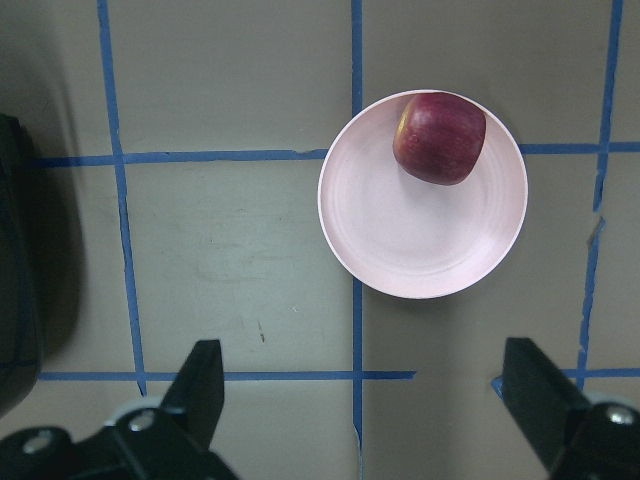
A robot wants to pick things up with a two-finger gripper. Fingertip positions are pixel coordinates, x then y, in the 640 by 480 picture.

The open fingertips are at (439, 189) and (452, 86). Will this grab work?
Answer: Yes

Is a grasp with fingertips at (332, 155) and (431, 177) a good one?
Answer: No

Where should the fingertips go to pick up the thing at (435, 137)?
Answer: [[387, 122], [485, 153]]

